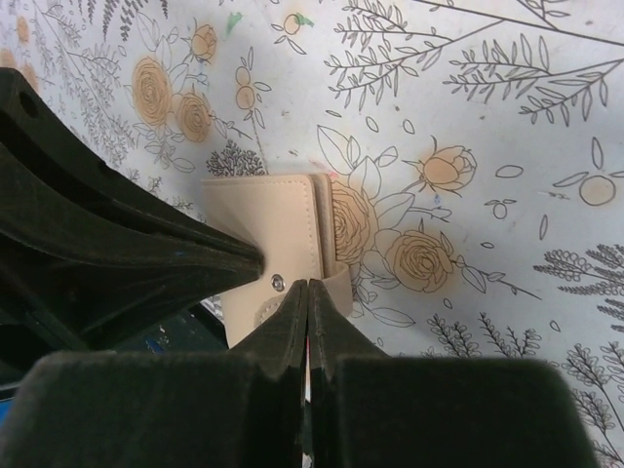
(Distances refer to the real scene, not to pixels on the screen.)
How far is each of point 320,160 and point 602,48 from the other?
0.104 meters

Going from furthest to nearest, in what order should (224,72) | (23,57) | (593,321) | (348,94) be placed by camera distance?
1. (23,57)
2. (224,72)
3. (348,94)
4. (593,321)

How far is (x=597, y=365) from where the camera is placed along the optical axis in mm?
129

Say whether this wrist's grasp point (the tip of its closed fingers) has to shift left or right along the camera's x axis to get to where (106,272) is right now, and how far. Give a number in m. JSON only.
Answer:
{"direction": "left", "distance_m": 0.076}

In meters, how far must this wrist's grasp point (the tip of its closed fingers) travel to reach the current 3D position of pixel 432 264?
0.051

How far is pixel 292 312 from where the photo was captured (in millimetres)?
106

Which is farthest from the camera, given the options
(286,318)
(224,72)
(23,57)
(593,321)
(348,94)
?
(23,57)

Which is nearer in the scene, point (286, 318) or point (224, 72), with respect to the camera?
point (286, 318)

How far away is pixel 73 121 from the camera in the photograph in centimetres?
29.8

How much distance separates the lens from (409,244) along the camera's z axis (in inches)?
6.24

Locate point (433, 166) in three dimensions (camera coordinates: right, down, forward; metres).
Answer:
(0.046, -0.027, 0.144)

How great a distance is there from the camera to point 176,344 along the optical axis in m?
0.300

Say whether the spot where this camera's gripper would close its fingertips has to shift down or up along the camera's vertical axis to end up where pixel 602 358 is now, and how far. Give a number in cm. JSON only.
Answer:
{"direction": "down", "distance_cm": 2.1}

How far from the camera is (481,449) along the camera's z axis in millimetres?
28

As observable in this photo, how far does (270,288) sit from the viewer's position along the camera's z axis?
194 mm

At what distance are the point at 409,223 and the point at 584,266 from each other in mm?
61

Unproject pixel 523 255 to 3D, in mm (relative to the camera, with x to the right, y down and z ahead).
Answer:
(74, 6, 134)

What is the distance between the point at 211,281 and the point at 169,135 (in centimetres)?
10.9

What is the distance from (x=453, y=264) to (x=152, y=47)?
204mm

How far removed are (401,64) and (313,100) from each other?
0.042 meters

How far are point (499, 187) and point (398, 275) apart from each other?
55 millimetres

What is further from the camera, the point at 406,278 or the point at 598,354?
the point at 406,278

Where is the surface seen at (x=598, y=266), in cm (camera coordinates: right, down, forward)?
(9.2, 0.9, 12.2)

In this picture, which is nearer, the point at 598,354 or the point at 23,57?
the point at 598,354

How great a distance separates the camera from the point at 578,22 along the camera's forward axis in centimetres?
10.9

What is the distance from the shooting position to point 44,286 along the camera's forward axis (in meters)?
0.119

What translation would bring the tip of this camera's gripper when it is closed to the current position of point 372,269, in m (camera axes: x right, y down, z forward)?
(0.029, -0.006, 0.023)
